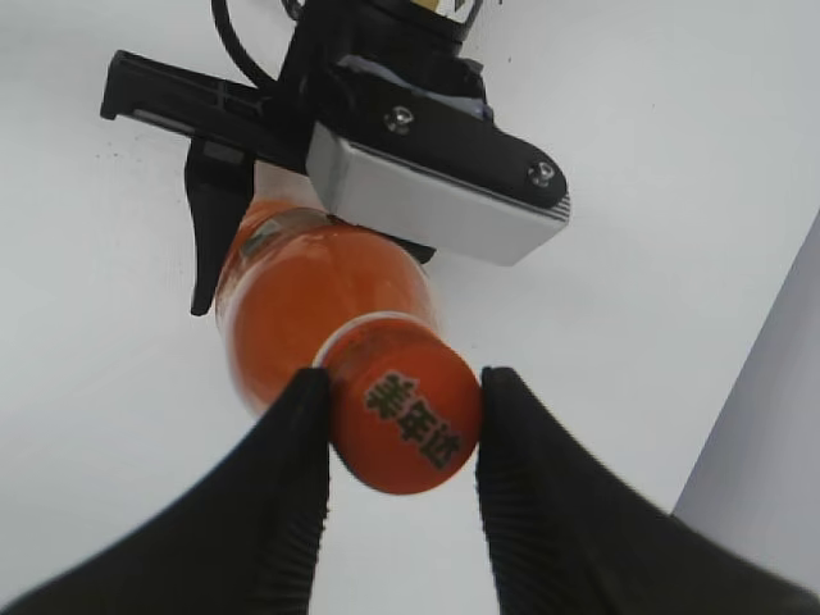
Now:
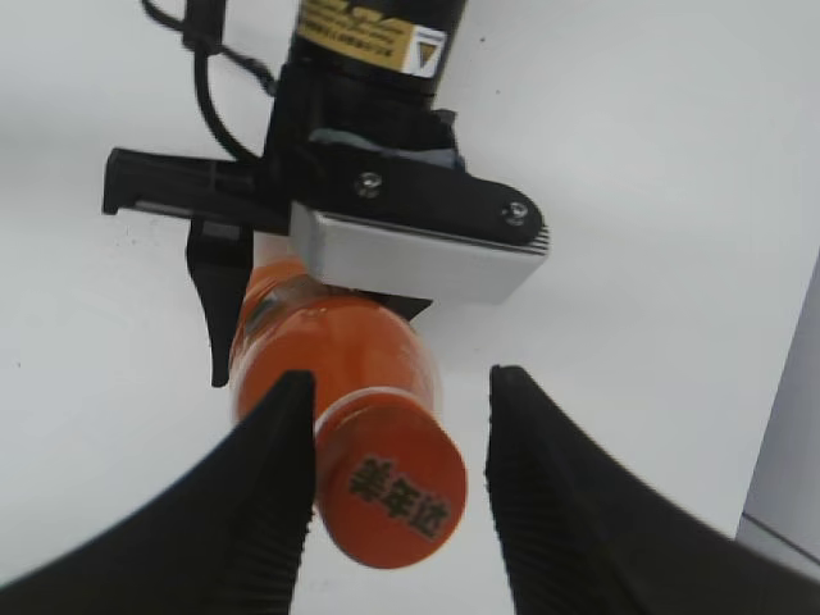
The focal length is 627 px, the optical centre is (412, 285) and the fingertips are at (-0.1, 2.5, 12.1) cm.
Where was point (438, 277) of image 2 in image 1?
[456, 227]
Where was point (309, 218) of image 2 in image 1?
[334, 145]
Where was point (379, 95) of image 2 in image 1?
[410, 33]
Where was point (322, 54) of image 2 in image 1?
out of view
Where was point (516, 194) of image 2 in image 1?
[543, 155]
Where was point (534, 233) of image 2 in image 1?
[558, 198]
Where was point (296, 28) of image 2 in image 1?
out of view
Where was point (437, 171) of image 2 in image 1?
[466, 118]
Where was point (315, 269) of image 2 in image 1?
[333, 199]
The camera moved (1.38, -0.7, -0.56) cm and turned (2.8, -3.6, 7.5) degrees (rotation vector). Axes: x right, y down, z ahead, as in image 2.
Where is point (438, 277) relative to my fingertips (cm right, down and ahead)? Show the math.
Match in image 1: (456, 227)
Lens distortion: small
Corrected for the turn = (456, 227) rotated by (-2.8, 3.6, -7.5) degrees = (489, 250)
Shift in x = 489 − 438 = 51 px
Pixels from centre = 489 − 412 = 77 px
Depth = (focal length × move right − pixels from centre × move ahead) ÷ shift = (627 × 1.38 − 77 × (-0.56)) ÷ 51 = (865.26 − (-43.12)) ÷ 51 = 908.38 ÷ 51 = 17.8 cm
Right of the camera = (x − centre x) × depth ÷ focal length = (438 − 412) × 17.8 ÷ 627 = 0.7 cm
Down from the camera = (y − centre y) × depth ÷ focal length = (277 − 285) × 17.8 ÷ 627 = -0.2 cm
Offset = (right, down, depth) − fingertips = (0.7, -0.2, 17.8) − (-0.1, 2.5, 12.1) = (0.8, -2.7, 5.7) cm
Between the fingers? no
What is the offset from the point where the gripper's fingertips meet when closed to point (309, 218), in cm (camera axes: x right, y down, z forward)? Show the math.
Match in image 1: (334, 145)
Lens distortion: small
Corrected for the turn = (334, 145) rotated by (-2.8, 3.6, -7.5) degrees = (359, 186)
Shift in x = 359 − 309 = 50 px
Pixels from centre = 359 − 412 = -53 px
Depth = (focal length × move right − pixels from centre × move ahead) ÷ shift = (627 × 1.38 − (-53) × (-0.56)) ÷ 50 = (865.26 − 29.68) ÷ 50 = 835.58 ÷ 50 = 16.7 cm
Right of the camera = (x − centre x) × depth ÷ focal length = (309 − 412) × 16.7 ÷ 627 = -2.7 cm
Down from the camera = (y − centre y) × depth ÷ focal length = (218 − 285) × 16.7 ÷ 627 = -1.8 cm
Offset = (right, down, depth) − fingertips = (-2.7, -1.8, 16.7) − (-0.1, 2.5, 12.1) = (-2.6, -4.3, 4.6) cm
Between the fingers? no
